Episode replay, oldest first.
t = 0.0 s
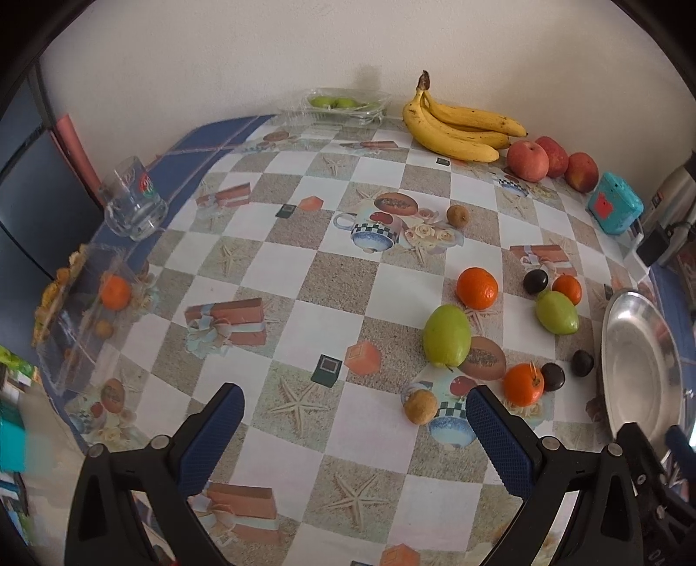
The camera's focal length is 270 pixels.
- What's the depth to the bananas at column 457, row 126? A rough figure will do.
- 36 centimeters
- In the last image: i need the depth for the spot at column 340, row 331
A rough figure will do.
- 23 centimeters
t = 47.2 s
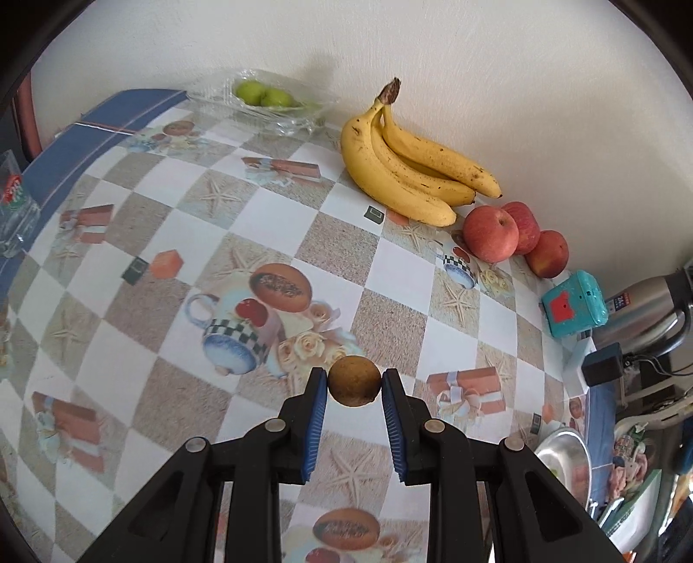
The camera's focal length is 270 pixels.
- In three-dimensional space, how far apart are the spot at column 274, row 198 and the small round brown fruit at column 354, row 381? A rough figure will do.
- 20 centimeters
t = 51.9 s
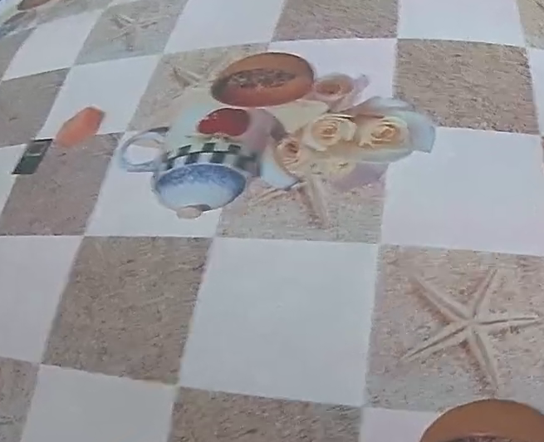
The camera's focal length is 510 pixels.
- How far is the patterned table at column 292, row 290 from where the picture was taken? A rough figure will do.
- 18 centimeters
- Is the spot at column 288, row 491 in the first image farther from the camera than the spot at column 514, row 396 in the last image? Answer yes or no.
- Yes
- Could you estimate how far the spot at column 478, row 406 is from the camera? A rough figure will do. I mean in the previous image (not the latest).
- 22 centimeters
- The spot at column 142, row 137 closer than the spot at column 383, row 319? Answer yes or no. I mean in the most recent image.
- No
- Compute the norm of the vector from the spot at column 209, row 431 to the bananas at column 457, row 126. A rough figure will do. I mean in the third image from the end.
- 51 centimeters
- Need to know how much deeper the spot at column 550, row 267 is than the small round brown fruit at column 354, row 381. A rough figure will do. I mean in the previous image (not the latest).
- 21 centimeters
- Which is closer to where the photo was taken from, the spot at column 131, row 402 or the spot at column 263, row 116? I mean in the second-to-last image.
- The spot at column 131, row 402
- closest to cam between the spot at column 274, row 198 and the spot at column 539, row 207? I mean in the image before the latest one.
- The spot at column 274, row 198
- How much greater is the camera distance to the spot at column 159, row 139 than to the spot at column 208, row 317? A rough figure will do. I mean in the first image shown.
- 32 centimeters
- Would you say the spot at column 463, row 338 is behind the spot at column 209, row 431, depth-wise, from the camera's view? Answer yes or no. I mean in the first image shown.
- Yes
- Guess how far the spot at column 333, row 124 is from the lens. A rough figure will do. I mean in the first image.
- 42 centimeters
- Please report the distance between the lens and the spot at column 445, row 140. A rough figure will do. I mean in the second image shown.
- 32 centimeters
